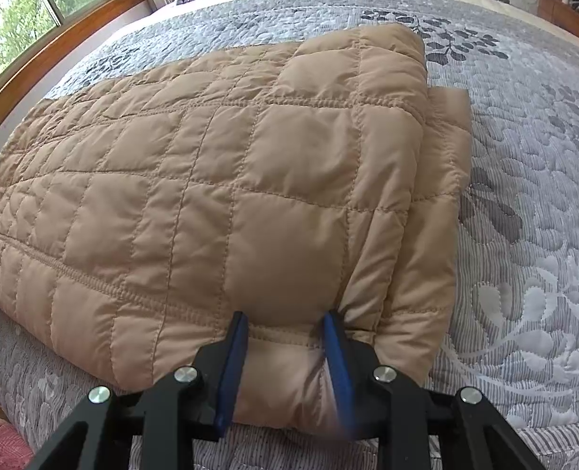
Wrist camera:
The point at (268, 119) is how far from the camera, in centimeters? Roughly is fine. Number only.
14

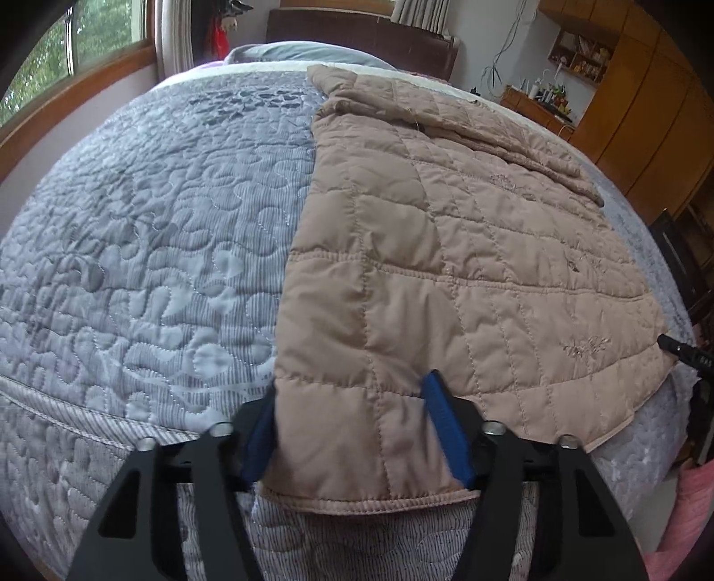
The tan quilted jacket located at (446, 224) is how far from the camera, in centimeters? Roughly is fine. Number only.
17

